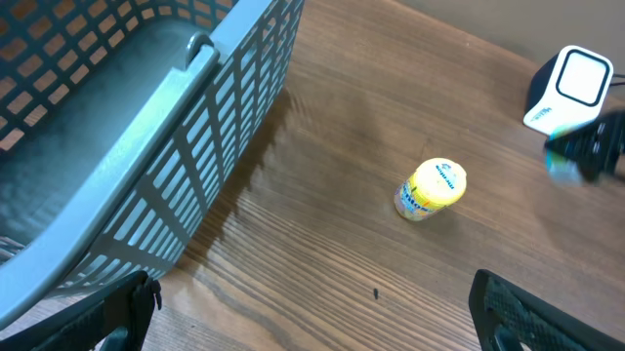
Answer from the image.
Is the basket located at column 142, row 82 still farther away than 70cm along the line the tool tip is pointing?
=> nope
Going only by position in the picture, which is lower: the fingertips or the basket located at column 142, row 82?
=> the fingertips
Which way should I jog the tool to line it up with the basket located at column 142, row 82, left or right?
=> left
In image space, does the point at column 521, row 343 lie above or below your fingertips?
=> below
